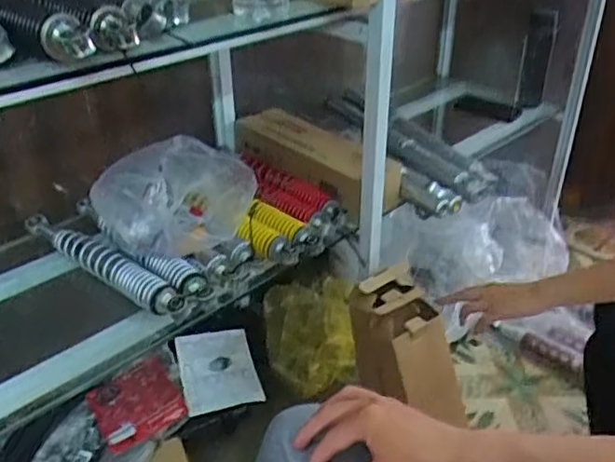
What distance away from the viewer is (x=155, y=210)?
2.493 feet

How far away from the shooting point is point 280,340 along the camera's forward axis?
3.889 ft

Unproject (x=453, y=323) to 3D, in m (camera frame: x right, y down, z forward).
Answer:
(0.310, 0.197, 1.286)

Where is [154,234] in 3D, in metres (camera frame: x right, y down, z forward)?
(-0.200, 0.004, 0.791)

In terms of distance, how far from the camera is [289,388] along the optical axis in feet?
3.635

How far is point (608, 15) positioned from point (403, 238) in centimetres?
134.4

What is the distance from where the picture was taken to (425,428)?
493mm

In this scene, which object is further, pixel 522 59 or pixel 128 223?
pixel 522 59

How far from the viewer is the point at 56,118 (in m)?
0.920

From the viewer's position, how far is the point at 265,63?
978 mm

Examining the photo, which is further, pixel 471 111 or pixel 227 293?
pixel 471 111

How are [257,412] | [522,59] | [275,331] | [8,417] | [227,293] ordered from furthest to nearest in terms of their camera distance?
[522,59] > [275,331] > [257,412] > [227,293] > [8,417]

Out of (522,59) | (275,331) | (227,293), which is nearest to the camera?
(227,293)

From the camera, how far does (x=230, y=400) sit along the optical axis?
3.567ft

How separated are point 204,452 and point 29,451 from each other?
0.281 meters

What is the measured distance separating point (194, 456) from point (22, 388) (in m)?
0.458

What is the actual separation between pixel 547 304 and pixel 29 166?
771 millimetres

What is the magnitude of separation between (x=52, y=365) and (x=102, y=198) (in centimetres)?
21.7

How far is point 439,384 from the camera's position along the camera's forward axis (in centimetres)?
94.8

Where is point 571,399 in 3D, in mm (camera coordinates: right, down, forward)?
(527, 336, 1208)

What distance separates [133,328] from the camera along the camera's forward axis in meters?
0.746

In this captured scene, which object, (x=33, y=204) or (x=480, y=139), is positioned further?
(x=480, y=139)

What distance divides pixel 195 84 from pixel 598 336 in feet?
2.498
